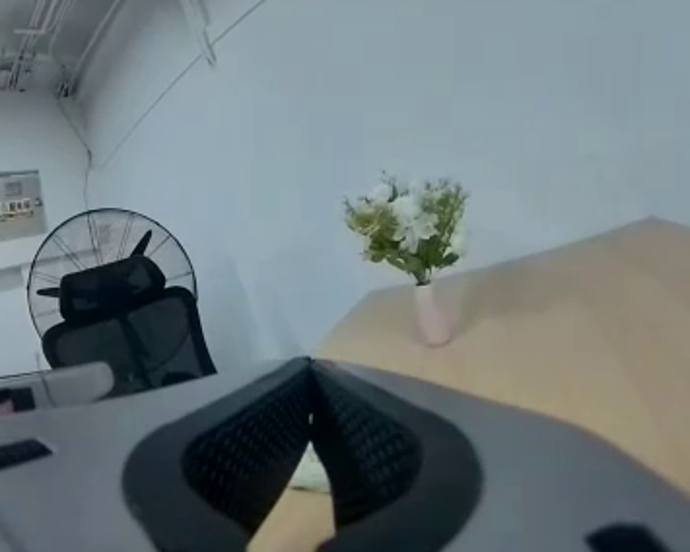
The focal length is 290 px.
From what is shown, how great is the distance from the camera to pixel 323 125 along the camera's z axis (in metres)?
1.013

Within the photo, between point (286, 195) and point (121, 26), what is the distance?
200.1 centimetres

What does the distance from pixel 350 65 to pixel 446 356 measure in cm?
99.5

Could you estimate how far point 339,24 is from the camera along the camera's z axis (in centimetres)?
85.6

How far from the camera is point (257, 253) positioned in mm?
1332

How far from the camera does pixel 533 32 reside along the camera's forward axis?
634mm

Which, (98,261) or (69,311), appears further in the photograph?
(98,261)

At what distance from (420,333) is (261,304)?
95.0cm

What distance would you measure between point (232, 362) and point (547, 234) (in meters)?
1.641

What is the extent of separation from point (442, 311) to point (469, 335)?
74mm

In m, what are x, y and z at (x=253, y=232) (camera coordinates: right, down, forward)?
(-0.423, -0.196, 1.307)

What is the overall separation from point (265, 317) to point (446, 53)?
1.349 metres

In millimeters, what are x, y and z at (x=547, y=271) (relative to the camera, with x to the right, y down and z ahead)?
(516, 4, 684)

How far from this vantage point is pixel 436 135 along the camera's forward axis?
86.8 centimetres

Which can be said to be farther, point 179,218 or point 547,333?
point 179,218

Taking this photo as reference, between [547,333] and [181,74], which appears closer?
[547,333]

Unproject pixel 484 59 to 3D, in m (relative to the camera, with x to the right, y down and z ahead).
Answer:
(0.461, -0.658, 0.725)

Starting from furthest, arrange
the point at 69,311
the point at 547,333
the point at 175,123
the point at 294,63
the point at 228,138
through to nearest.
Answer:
the point at 175,123
the point at 228,138
the point at 294,63
the point at 69,311
the point at 547,333

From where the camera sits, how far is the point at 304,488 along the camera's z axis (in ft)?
1.049

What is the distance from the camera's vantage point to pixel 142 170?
156.8 centimetres

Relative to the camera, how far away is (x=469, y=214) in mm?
906

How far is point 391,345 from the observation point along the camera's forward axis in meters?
0.646

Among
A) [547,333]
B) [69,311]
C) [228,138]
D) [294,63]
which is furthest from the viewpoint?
[228,138]
